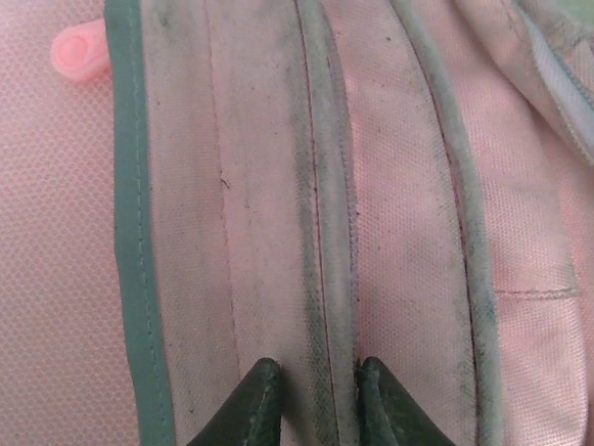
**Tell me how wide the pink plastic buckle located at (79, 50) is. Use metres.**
0.017 m

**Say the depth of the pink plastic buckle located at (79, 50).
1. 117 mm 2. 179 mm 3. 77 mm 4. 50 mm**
1

